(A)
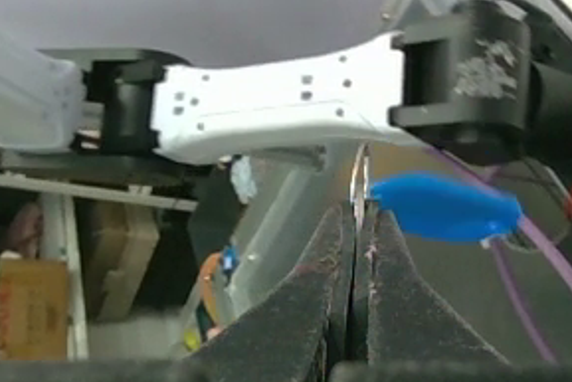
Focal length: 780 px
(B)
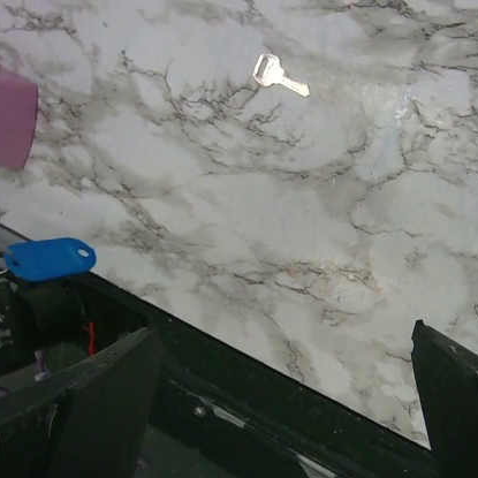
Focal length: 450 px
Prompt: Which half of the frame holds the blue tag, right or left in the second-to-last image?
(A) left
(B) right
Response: B

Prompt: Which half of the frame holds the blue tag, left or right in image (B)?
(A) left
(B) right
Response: A

